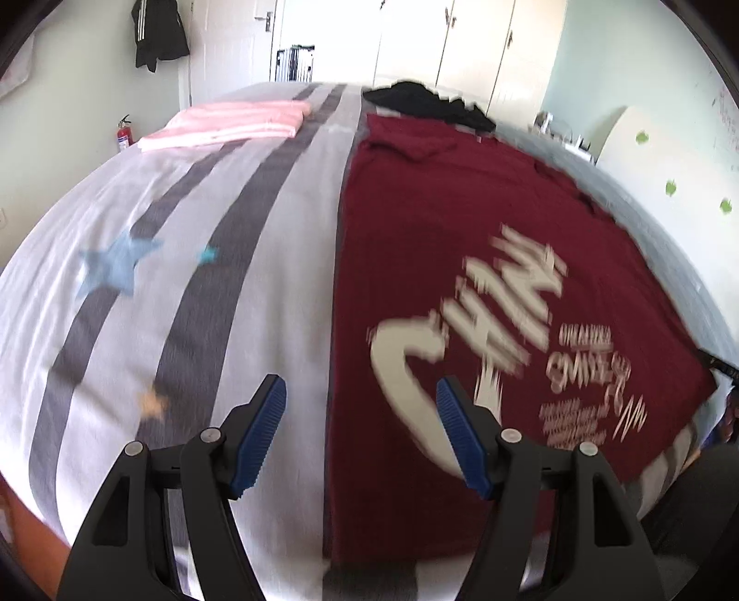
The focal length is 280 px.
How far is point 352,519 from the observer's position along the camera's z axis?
9.6cm

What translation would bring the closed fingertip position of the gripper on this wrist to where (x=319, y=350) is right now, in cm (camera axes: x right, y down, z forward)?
(-2.2, -0.9, 2.1)

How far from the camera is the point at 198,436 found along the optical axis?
68 mm

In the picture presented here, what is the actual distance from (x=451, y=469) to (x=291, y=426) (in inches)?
3.11

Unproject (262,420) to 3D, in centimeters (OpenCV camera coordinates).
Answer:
(-3.3, 3.9, 8.4)

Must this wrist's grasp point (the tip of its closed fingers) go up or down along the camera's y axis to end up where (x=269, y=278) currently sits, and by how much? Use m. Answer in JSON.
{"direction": "up", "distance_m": 0.051}

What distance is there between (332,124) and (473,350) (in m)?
0.477

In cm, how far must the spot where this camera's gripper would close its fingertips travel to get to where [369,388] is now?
1.1

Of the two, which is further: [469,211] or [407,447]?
[469,211]

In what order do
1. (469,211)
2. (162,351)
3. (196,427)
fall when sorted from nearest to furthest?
(196,427), (162,351), (469,211)

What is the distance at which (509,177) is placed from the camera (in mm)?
383

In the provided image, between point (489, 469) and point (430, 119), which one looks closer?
point (489, 469)

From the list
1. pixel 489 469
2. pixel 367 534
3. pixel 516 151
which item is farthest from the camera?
pixel 516 151

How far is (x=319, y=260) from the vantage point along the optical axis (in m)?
0.196

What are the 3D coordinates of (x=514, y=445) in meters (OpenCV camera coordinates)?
(0.044, 0.041, 0.066)

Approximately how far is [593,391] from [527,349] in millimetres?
70

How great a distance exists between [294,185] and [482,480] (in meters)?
0.284

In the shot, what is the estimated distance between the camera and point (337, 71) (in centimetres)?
132.3

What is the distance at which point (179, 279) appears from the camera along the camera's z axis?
0.169m

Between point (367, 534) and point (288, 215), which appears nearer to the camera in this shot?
point (367, 534)

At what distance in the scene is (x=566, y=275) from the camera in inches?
8.94

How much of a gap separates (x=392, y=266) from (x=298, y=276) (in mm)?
64

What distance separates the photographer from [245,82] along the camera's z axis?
163.0 cm

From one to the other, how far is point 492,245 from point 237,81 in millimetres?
2503

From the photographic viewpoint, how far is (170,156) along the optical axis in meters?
0.318

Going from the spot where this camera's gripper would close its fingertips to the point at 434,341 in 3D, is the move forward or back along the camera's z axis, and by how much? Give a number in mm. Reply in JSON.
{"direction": "forward", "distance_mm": 28}

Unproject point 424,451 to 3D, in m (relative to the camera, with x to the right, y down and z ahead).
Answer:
(0.030, 0.070, 0.119)
